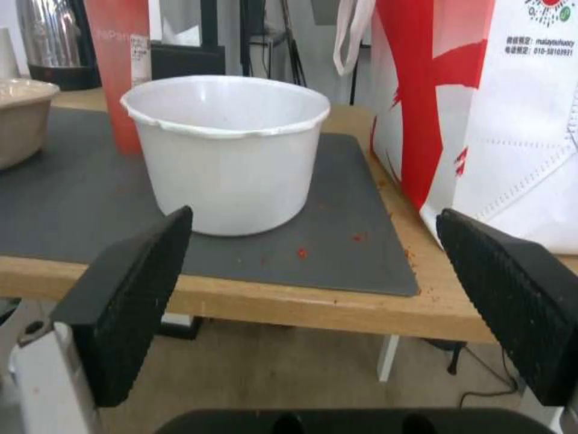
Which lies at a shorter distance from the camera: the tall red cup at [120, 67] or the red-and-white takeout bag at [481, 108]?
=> the red-and-white takeout bag
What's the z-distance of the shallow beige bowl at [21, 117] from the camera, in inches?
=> roughly 14.4in
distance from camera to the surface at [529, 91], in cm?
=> roughly 26.8cm
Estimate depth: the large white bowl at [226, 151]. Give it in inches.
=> roughly 10.0in
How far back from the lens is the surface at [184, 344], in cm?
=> roughly 127.4cm
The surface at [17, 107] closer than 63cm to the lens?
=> yes
